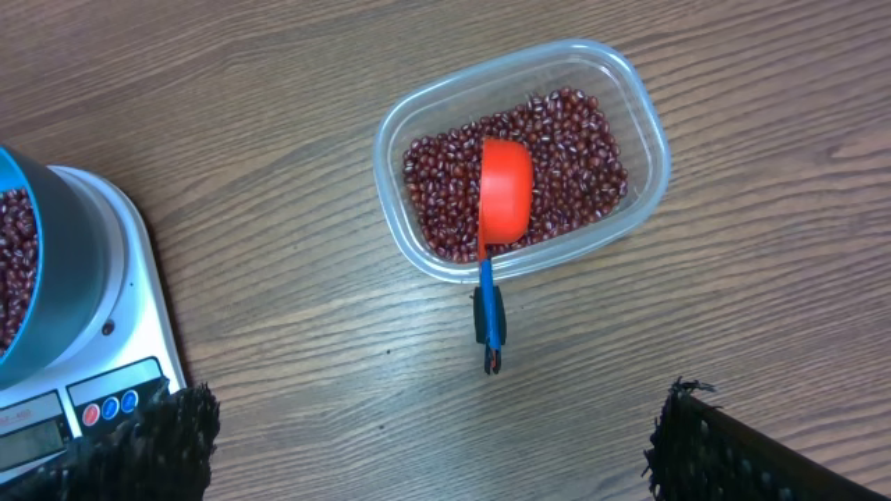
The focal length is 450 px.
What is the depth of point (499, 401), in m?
0.307
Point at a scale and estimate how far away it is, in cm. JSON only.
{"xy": [70, 404], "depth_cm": 30.6}
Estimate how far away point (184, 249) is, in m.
0.335
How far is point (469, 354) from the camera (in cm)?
31.2
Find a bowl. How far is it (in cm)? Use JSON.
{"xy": [582, 64], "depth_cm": 26.5}
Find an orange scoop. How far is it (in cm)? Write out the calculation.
Position in the image: (506, 178)
Endpoints: (503, 242), (508, 141)
Apparent size = √((508 - 503)² + (242 - 141)²) = 101 px
Actual size ≈ 5.8 cm
Depth = focal length · actual size / apparent size = 450 · 5.8 / 101 = 25.8 cm
